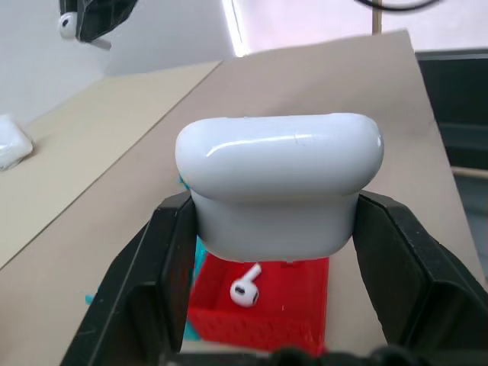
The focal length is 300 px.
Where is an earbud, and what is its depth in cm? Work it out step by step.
Pixel: (245, 293)
Edge pixels: (232, 283), (255, 285)
Span in pixels = sqrt((255 - 232)^2 + (285 - 283)^2) = 23 px
Real span ≈ 1.5 cm
Distance from the camera = focal length * real span / span in pixels = 300 * 1.5 / 23 = 19.6 cm
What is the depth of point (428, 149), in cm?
28.9
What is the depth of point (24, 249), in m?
0.30
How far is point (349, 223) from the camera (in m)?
0.09
